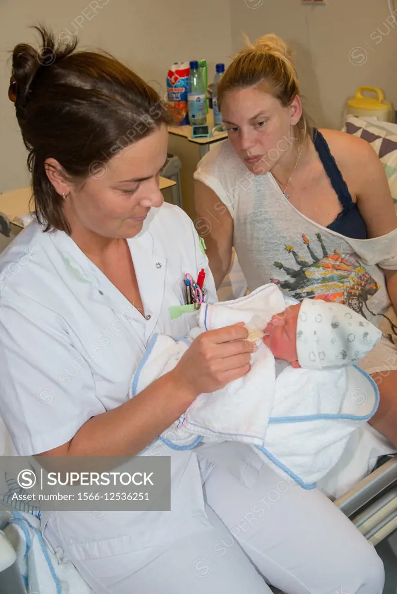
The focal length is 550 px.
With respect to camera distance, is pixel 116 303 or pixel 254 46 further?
pixel 254 46

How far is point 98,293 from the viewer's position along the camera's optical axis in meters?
1.24

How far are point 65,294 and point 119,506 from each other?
48cm

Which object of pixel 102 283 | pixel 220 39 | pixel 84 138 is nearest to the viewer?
pixel 84 138

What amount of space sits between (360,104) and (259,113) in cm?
111

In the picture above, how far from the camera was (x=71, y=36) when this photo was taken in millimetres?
2924

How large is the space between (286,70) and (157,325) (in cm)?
86

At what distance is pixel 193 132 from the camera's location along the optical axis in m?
2.82

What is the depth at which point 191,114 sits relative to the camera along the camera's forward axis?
114 inches

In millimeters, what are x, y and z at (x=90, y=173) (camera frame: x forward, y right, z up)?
(1088, -215, 245)

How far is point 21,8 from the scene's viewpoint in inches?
108

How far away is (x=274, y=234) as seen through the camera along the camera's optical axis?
5.77ft

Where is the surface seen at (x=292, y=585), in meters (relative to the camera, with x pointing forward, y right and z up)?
(1.23, 0.21, -0.65)

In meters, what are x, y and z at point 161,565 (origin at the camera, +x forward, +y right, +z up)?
(1.15, -0.08, -0.56)

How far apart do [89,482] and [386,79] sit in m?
2.21

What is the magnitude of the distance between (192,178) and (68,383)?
2.00 m

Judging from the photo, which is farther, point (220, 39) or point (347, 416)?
point (220, 39)

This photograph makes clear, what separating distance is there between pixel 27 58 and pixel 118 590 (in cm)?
110

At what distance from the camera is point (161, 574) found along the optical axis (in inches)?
44.8

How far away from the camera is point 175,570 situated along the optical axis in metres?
1.14

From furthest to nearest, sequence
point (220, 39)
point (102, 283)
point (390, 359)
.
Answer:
point (220, 39), point (390, 359), point (102, 283)

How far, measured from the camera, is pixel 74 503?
3.99 feet

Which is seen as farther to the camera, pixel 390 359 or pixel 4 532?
pixel 390 359
